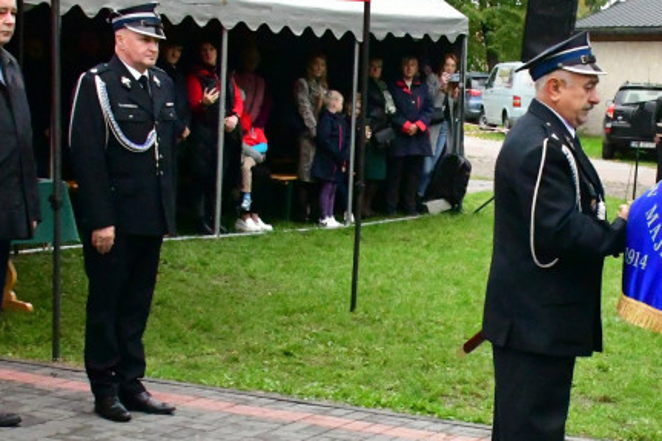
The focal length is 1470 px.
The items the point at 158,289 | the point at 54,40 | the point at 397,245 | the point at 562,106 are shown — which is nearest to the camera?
the point at 562,106

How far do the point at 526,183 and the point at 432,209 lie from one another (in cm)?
1296

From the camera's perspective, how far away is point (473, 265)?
1394 cm

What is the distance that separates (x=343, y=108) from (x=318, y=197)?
1.08m

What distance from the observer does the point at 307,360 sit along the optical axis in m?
9.64

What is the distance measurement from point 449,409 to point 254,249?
6.21 m

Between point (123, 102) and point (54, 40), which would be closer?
point (123, 102)

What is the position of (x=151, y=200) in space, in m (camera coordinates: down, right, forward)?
(-0.10, -0.93, 7.89)

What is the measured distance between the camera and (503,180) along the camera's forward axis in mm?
5517

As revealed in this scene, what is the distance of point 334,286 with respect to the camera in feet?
40.7

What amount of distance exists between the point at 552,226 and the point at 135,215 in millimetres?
3102

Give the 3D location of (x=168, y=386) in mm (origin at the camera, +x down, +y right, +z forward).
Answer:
(982, -956, 8791)

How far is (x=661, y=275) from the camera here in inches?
212

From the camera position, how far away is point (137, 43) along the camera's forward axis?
309 inches

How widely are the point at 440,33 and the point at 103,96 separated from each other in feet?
32.5

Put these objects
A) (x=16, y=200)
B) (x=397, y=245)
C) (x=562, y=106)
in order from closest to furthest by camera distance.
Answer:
(x=562, y=106), (x=16, y=200), (x=397, y=245)

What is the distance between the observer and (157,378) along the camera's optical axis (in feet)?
29.6

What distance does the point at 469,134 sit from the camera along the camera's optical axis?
3664 centimetres

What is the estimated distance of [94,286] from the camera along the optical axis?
7901mm

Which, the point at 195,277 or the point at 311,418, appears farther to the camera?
the point at 195,277

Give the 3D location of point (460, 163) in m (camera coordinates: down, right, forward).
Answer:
(-0.71, 1.60, 18.32)

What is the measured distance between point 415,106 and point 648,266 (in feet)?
39.0

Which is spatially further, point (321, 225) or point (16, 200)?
point (321, 225)
